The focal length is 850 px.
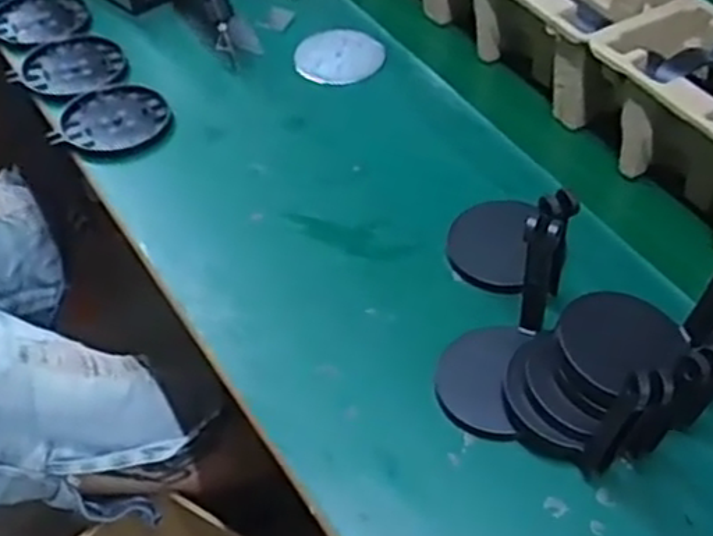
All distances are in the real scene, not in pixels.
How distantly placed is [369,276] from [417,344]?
0.08 metres

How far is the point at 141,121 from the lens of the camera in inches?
34.67

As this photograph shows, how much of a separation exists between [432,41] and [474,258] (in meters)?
0.38

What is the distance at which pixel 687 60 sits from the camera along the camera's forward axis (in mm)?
730

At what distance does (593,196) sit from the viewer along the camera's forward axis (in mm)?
817

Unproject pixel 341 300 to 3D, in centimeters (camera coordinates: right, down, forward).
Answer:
(-1.0, 2.7, 69.1)

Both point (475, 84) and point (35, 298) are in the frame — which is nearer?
point (475, 84)

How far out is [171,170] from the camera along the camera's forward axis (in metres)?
0.83

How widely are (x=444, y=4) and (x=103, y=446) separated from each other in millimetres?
587

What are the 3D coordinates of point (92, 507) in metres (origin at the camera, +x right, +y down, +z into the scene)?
(-0.272, 0.251, 0.905)

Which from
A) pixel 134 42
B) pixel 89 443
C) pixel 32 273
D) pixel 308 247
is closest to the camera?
pixel 308 247

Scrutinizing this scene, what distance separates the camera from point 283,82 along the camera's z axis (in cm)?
91.9

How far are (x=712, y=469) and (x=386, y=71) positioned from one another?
53.2 centimetres

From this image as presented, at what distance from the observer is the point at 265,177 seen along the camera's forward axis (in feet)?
2.67

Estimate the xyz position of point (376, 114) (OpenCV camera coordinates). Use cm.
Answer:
(2.3, -14.7, 87.0)

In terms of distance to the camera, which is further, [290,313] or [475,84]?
[475,84]

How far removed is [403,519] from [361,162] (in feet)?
1.23

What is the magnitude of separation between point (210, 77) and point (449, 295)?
38.9cm

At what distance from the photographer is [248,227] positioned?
0.77 metres

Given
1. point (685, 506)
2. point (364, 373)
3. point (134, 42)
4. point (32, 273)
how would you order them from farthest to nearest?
point (32, 273), point (134, 42), point (364, 373), point (685, 506)

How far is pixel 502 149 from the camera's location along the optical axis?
0.81 metres

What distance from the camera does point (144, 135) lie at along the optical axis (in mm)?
866

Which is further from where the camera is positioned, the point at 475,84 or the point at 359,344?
the point at 475,84
